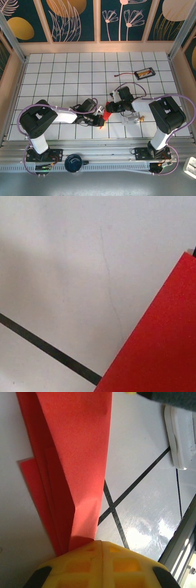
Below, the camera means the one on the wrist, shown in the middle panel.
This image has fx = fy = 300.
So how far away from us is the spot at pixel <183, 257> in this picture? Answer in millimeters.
81 mm

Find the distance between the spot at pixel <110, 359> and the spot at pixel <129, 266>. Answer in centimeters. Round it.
3 cm

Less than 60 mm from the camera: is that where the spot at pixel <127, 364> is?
No

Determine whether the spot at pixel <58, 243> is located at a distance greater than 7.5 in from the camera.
No

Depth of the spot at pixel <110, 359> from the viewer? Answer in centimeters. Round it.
10 cm

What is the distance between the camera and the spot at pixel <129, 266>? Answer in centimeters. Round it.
9 cm

